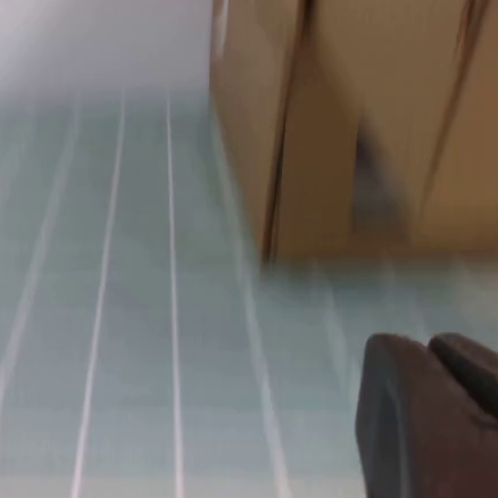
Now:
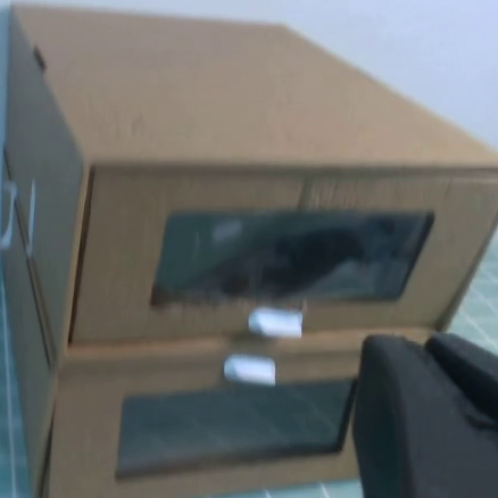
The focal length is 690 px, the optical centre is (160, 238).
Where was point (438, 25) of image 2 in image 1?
out of view
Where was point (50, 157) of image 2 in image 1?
out of view
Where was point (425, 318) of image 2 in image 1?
out of view
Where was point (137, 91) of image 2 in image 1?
out of view
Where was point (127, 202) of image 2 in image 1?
out of view
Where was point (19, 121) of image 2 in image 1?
out of view
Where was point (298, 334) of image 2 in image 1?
out of view
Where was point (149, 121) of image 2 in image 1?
out of view
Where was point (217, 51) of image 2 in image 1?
out of view
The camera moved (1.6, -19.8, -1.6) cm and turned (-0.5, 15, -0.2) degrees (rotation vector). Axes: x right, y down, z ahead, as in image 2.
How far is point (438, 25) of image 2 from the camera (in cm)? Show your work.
Match in image 1: out of view, so can't triangulate
Depth ≈ 71.4 cm
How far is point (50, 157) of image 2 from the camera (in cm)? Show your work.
Match in image 1: out of view, so can't triangulate
Depth ≈ 42.4 cm
